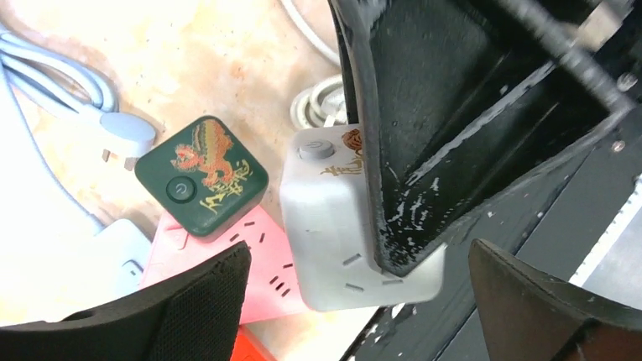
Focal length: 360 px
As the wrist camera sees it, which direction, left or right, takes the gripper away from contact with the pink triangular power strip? right
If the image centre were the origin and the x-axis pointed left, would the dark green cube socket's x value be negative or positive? positive
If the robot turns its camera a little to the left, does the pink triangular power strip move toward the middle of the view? yes
